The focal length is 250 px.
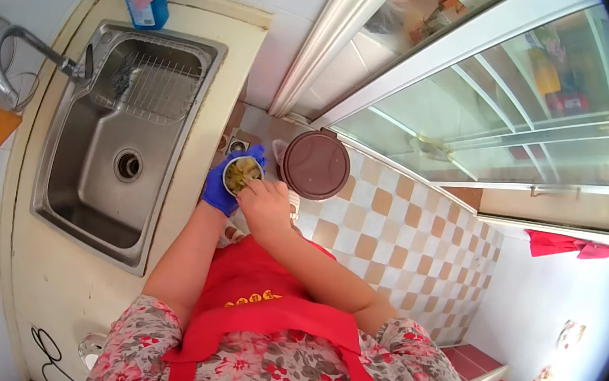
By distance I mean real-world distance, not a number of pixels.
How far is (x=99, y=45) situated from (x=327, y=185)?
3.299ft

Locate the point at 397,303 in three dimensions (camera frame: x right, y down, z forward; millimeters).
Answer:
(679, 788, 1552)

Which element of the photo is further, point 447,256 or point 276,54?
point 447,256

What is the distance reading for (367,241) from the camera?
1488 millimetres

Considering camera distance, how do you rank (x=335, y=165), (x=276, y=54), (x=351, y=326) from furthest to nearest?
(x=335, y=165), (x=276, y=54), (x=351, y=326)

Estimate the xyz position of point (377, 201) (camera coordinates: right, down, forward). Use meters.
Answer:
(0.456, 0.067, 1.496)

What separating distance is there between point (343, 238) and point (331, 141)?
634 mm

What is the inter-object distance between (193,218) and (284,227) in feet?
0.550

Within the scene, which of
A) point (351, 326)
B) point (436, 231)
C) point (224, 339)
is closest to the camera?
point (224, 339)

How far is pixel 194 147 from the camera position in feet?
1.698

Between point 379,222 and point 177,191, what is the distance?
1.257 metres

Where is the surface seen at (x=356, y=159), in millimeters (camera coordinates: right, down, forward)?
(323, -188, 1500)

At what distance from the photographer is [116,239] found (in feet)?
1.672

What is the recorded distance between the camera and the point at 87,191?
588 millimetres

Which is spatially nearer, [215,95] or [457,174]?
[215,95]

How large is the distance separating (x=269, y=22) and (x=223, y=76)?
197mm

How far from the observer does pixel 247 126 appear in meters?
1.303

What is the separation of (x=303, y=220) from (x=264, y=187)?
989mm

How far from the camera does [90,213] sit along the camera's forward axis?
21.45 inches

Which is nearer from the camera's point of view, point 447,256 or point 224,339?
point 224,339

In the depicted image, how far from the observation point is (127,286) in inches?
18.25

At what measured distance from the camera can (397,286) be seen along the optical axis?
5.070ft

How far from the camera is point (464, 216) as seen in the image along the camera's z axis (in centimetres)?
175.8
